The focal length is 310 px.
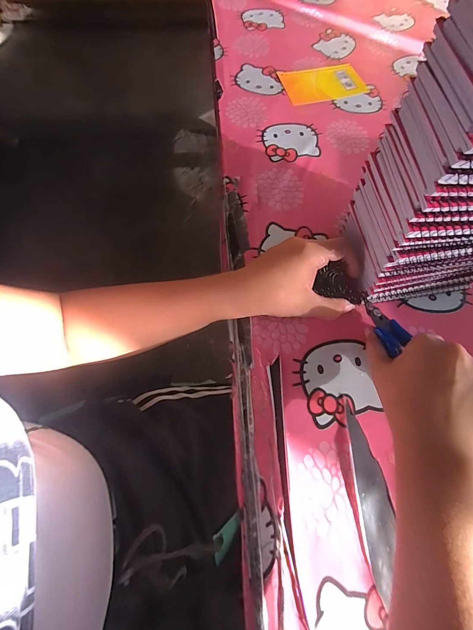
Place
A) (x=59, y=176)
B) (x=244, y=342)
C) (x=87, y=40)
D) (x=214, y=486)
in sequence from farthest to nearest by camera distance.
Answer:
(x=59, y=176)
(x=87, y=40)
(x=214, y=486)
(x=244, y=342)

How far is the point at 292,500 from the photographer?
274mm

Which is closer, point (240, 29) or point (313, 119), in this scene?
point (313, 119)

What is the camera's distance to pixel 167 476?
16.15 inches

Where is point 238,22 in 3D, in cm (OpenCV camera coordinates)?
(0.5, -54.0, 49.7)

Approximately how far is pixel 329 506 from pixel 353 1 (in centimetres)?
84.5

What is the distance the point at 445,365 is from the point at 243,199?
27.4 centimetres

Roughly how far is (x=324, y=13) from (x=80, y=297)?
67.1 cm

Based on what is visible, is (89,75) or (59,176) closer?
(89,75)

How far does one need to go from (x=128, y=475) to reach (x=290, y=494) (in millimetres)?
186

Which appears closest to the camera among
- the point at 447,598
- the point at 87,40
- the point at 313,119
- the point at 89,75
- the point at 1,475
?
the point at 447,598

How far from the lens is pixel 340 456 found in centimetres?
28.4

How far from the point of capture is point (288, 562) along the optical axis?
0.863 ft

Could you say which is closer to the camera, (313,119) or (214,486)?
(313,119)

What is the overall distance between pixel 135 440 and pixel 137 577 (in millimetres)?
119

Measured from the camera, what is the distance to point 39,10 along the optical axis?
43.74 inches

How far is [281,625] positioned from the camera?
0.833 ft

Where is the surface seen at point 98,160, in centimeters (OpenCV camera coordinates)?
(-66.5, -78.2, 153.5)

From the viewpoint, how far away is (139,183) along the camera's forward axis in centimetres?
152.4

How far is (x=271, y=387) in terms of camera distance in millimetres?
301

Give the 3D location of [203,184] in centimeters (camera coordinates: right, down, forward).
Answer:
(-14.8, -65.0, 146.2)

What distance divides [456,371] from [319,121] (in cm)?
38.1

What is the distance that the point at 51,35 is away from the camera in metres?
1.151
